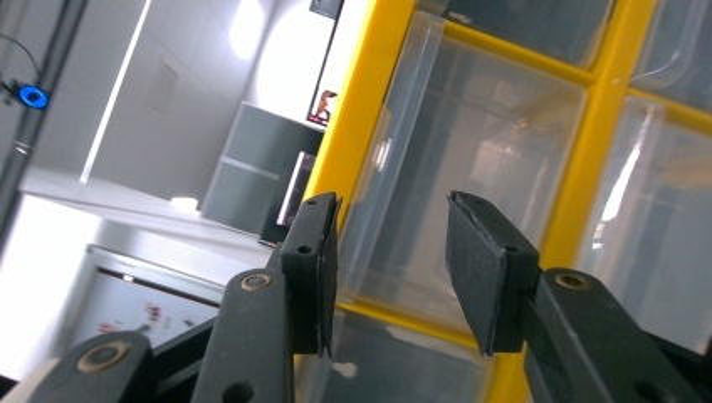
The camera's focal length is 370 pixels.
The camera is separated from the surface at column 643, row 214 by 16.0 centimeters.
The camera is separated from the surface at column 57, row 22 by 123.9 centimeters.
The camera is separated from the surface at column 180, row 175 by 276.1 centimeters.
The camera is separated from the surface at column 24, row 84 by 116.4 centimeters.
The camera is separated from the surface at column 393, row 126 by 14.2 centimeters.
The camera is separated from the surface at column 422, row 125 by 15.4 centimeters.
